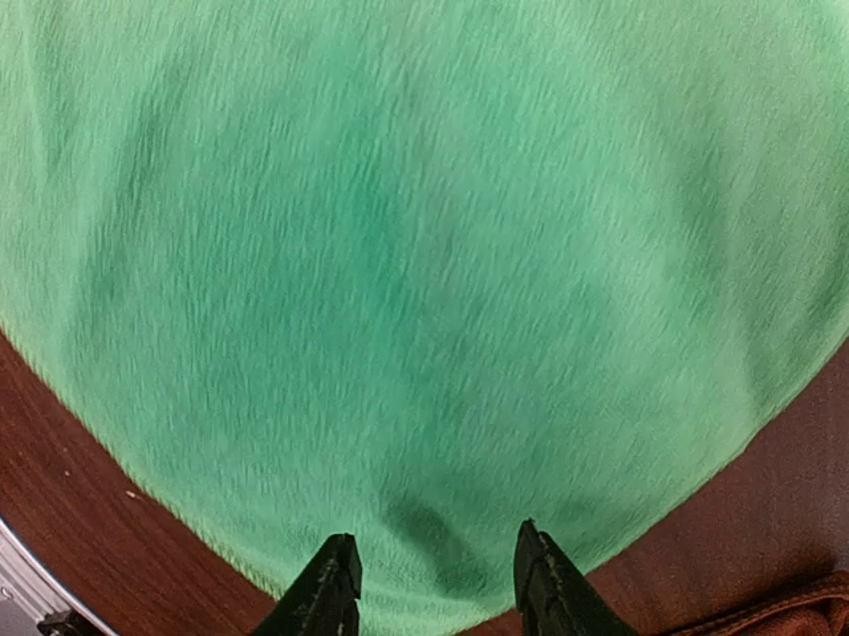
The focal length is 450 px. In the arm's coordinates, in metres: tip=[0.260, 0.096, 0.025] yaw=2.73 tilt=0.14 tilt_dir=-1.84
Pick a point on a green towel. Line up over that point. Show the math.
Green towel: at (414, 277)
Spot straight below the gripper: (439, 509)
Error right in the picture ≈ -0.004 m
Error up in the picture ≈ 0.060 m
Picture right, in the arm's axes = (cos(yaw), sin(yaw)) = (cos(2.73), sin(2.73)) = (-0.916, 0.400)
Picture up, in the arm's axes = (-sin(yaw), cos(yaw)) = (-0.400, -0.916)
Move = error right × picture right + error up × picture up = -0.004 × (-0.916, 0.400) + 0.060 × (-0.400, -0.916) = (-0.020, -0.057) m
Target = tip + move = (0.260, 0.096) + (-0.020, -0.057) = (0.240, 0.039) m
Length of the move = √((-0.020)² + (-0.057)²) = 0.060 m
Lined up to begin with (within 0.02 m)? 0.060 ≥ 0.02, so no
